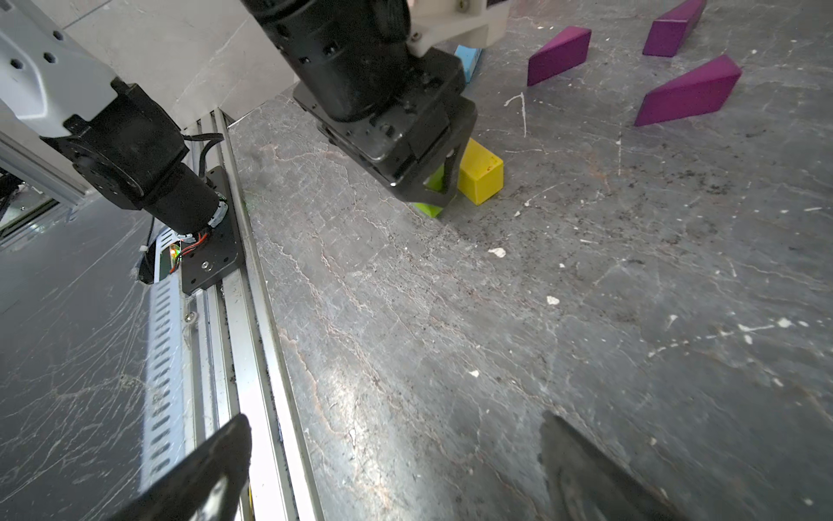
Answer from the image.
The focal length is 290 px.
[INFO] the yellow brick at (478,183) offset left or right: Right 6.1 cm.
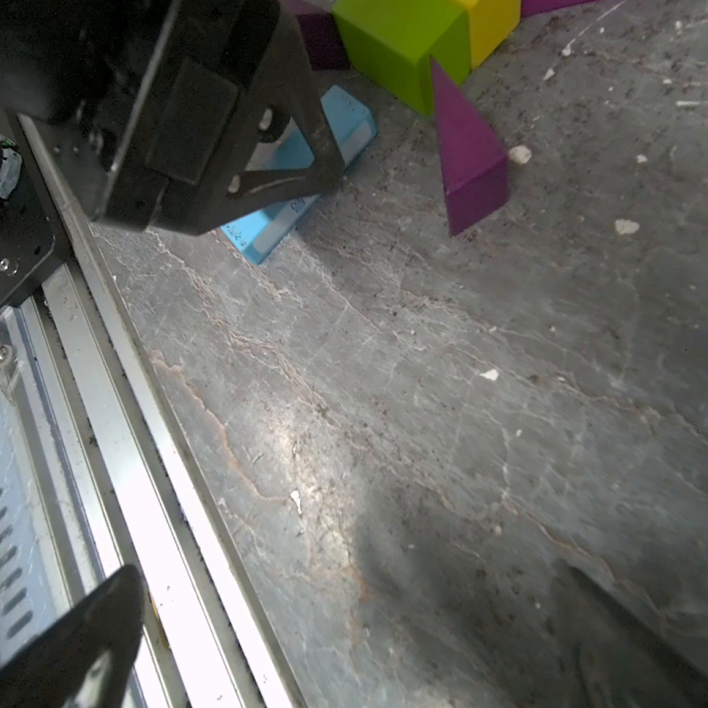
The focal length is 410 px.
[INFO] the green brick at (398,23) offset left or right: Right 1.7 cm.
